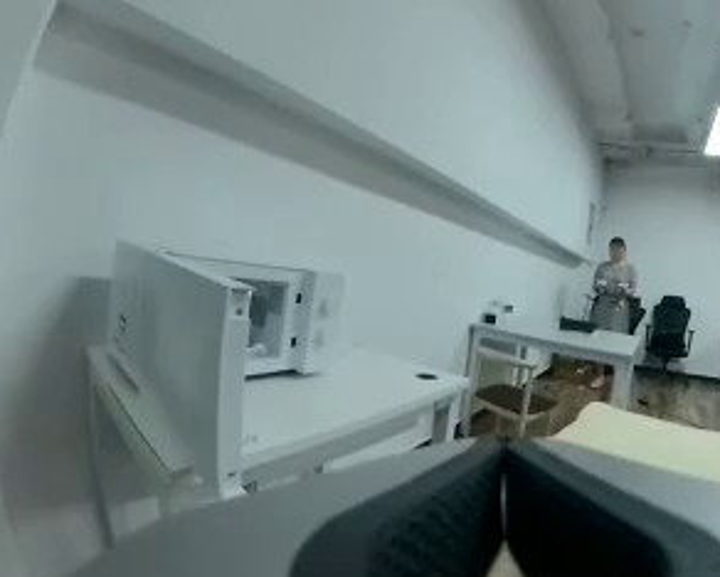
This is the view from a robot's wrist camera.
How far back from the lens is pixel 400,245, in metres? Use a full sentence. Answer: The range from the camera to pixel 400,245 is 1.657m.
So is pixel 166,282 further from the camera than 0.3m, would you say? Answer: yes
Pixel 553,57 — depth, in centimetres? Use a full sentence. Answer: From where the picture was taken, pixel 553,57 is about 224.4cm away.
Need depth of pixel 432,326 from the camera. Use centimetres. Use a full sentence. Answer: Looking through the camera, pixel 432,326 is about 192.8cm away.
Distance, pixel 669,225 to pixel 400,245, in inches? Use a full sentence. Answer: Between pixel 669,225 and pixel 400,245, the distance is 160.4in.
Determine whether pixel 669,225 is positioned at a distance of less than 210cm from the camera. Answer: no
